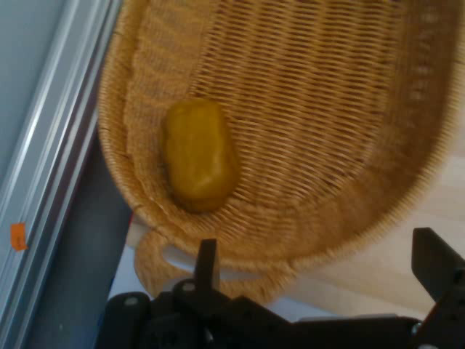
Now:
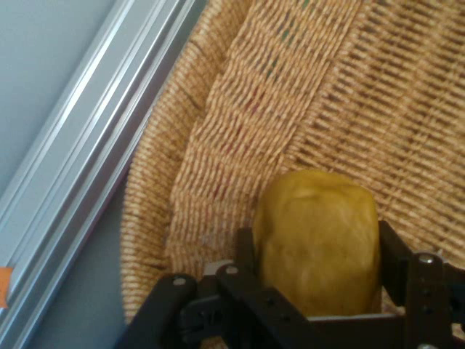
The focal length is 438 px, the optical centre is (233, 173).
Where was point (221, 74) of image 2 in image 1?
[137, 49]
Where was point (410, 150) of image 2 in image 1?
[254, 74]
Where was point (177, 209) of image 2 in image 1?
[129, 128]
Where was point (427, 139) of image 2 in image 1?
[260, 64]
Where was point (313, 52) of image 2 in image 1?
[192, 30]
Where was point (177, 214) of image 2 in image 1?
[130, 131]
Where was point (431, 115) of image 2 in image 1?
[261, 52]
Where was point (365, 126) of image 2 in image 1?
[228, 66]
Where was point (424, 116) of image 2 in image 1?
[257, 52]
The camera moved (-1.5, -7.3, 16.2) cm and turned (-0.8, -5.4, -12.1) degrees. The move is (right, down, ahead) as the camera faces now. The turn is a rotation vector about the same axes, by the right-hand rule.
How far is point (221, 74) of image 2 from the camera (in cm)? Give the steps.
Same point in image 1: (137, 49)
Lens distortion: small
Without the rotation = (137, 49) rotated by (0.8, 5.4, 12.1) degrees = (207, 31)
Parallax in y = 31 - 74 = -43 px
Pixels from centre = 31 - 173 = -142 px
Depth = (focal length * move down - pixels from centre * move ahead) / parallax = (438 * (-7.3) - (-142) * 16.2) / (-43) = (-3197.4 - (-2300.4)) / (-43) = -897 / (-43) = 20.9 cm
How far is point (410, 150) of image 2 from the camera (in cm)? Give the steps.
Same point in image 1: (254, 74)
Lens distortion: small
Without the rotation = (254, 74) rotated by (0.8, 5.4, 12.1) degrees = (317, 78)
Parallax in x = 317 - 410 = -93 px
Pixels from centre = 317 - 233 = 84 px
Depth = (focal length * move right - pixels from centre * move ahead) / parallax = (438 * (-1.5) - 84 * 16.2) / (-93) = (-657 - 1360.8) / (-93) = -2017.8 / (-93) = 21.7 cm
